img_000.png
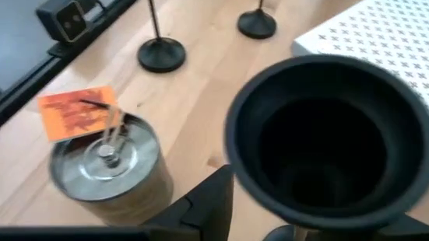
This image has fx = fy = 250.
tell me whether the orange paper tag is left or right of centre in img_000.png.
Left

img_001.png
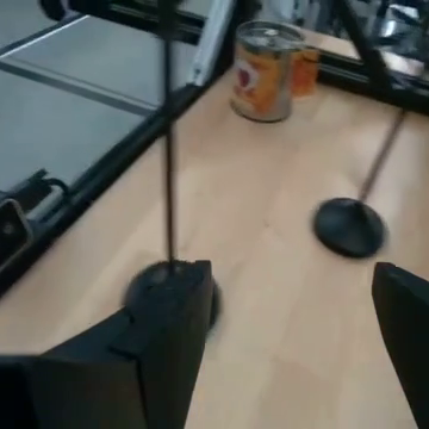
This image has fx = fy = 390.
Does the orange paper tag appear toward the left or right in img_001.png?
Right

